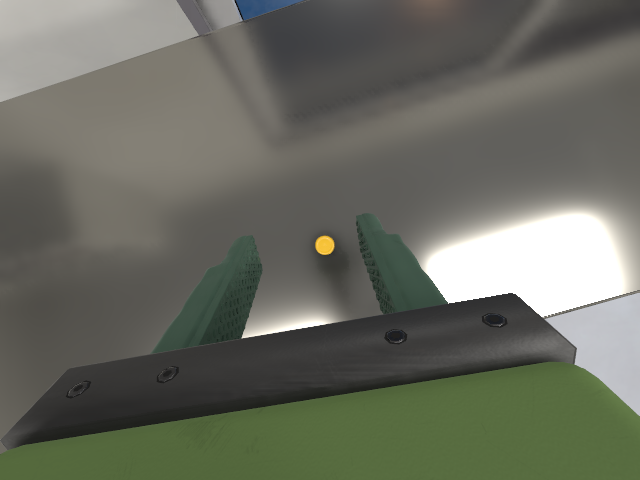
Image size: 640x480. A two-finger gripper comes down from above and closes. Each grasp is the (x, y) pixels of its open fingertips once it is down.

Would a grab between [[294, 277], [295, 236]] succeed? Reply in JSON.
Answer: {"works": false, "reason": "misses"}

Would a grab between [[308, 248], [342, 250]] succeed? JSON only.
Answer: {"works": true}

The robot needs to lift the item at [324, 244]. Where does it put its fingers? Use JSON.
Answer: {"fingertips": [[322, 261], [328, 228]]}

